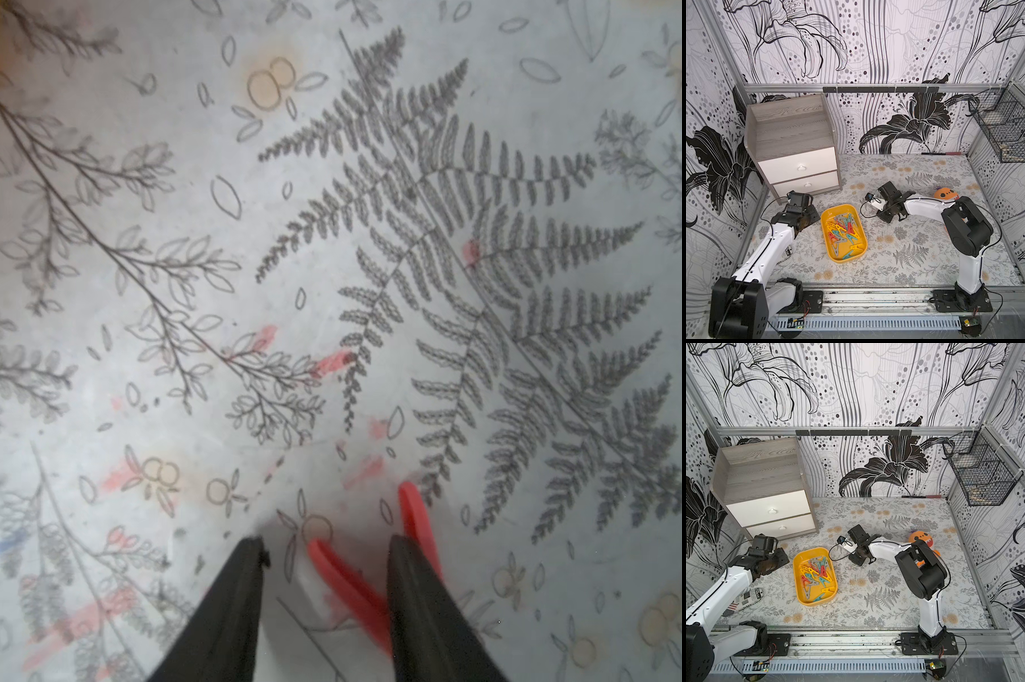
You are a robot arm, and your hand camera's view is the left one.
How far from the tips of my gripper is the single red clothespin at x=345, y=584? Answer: About 1 cm from the single red clothespin at x=345, y=584.
